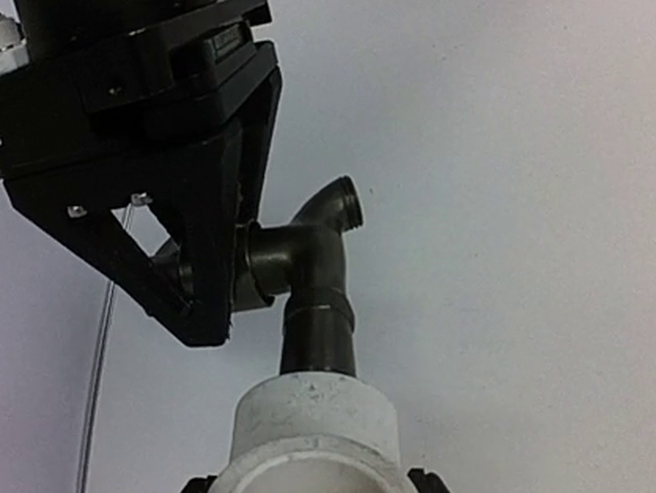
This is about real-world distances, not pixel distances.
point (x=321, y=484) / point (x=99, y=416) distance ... 22 inches
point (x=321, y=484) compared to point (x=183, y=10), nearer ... point (x=321, y=484)
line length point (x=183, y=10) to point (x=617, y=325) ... 11 inches
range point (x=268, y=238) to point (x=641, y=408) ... 10 inches
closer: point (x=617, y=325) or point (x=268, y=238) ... point (x=268, y=238)
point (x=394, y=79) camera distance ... 17 inches
